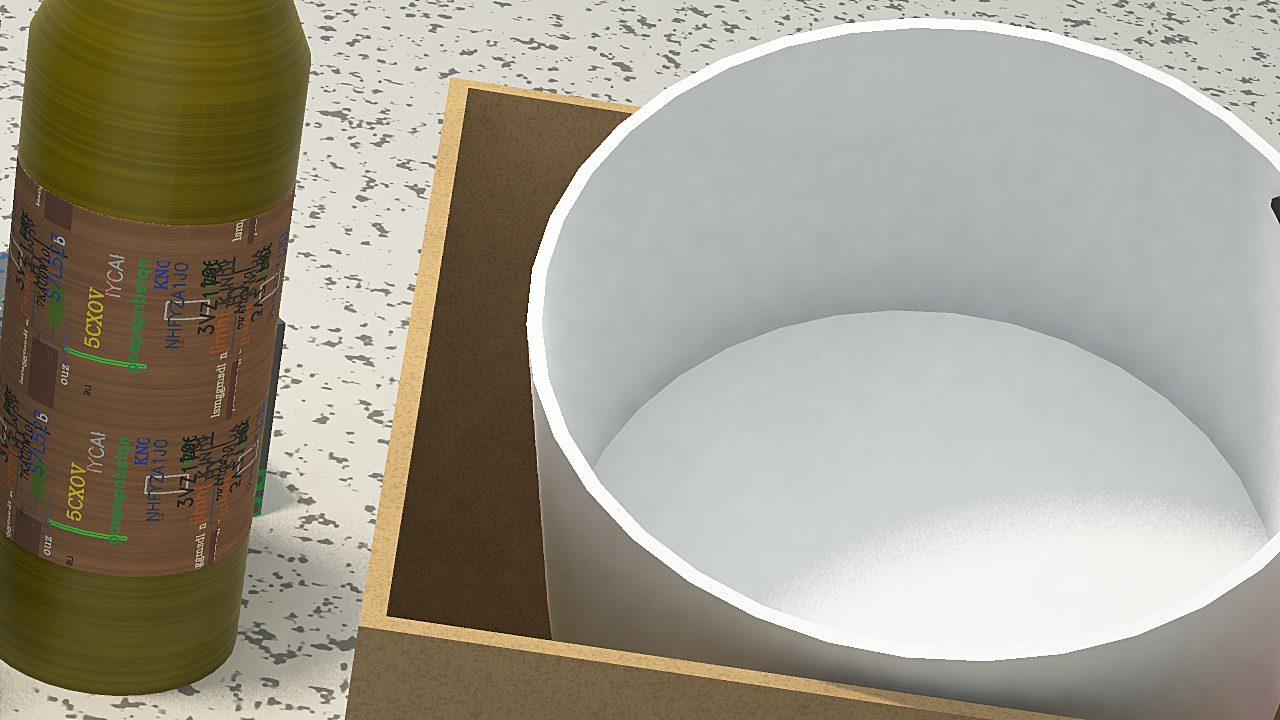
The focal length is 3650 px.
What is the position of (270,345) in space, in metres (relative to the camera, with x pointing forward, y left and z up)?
(1.017, 0.103, 0.004)

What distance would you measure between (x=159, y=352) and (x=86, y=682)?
0.108 metres

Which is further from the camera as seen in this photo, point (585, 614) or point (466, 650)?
point (585, 614)

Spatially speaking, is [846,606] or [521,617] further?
[521,617]

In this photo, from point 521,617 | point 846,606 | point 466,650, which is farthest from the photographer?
point 521,617

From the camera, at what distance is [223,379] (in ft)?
3.281

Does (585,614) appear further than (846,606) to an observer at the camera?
No

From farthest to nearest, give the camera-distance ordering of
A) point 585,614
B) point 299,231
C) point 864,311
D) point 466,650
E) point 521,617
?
1. point 299,231
2. point 521,617
3. point 864,311
4. point 585,614
5. point 466,650

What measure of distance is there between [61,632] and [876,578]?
1.014ft

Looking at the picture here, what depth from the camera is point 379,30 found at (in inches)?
58.69

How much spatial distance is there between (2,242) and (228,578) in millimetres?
272

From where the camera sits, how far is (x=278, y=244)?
39.27 inches

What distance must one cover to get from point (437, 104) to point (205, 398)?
1.482ft

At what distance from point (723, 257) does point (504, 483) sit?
152 millimetres

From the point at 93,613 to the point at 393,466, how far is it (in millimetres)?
313

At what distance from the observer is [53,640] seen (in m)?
1.029

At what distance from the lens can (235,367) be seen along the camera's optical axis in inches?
39.43

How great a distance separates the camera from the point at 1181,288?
814 mm

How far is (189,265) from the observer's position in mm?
975

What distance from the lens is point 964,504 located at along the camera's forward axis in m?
0.821

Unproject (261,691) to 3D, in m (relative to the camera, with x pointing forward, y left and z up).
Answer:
(1.050, 0.109, -0.095)

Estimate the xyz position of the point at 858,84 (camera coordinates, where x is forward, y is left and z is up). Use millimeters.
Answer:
(800, -48, 60)

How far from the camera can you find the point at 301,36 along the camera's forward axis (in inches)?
38.65
